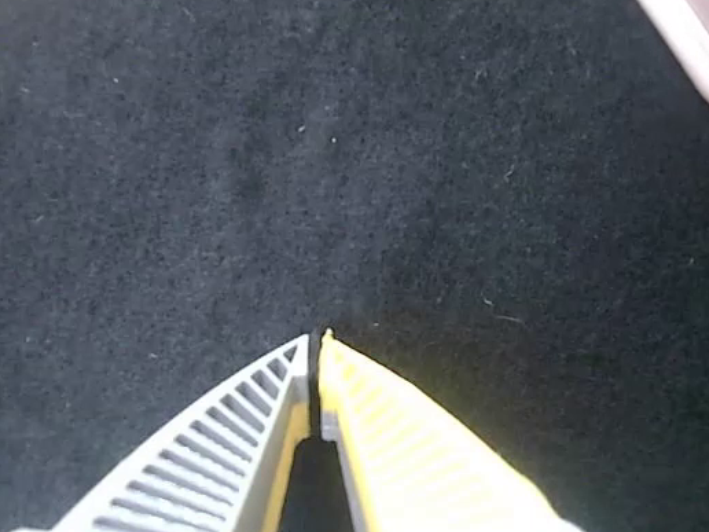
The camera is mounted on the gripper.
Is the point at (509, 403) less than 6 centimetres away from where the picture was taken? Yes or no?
no
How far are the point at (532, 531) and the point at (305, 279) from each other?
It comes to 7.8 centimetres.
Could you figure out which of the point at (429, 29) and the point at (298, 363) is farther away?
The point at (429, 29) is further away.
